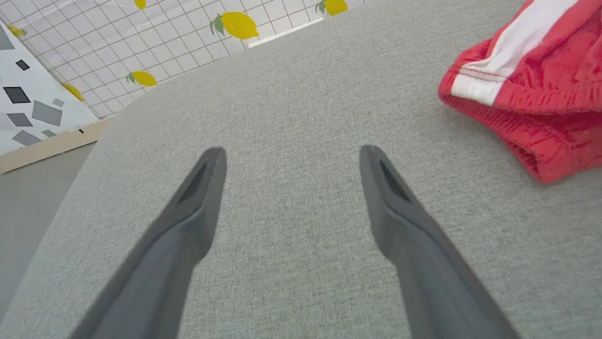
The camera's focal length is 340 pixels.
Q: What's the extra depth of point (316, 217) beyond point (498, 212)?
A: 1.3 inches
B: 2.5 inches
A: A
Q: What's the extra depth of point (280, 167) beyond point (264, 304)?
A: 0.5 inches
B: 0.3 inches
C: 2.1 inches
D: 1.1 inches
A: C
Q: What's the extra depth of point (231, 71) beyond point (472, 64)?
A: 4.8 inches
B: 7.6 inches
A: B
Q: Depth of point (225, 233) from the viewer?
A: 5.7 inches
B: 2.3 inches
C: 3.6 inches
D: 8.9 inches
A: D
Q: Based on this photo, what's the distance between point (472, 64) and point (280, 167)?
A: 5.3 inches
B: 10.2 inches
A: A
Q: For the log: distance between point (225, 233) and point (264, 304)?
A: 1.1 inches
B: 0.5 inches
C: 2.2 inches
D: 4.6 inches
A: C
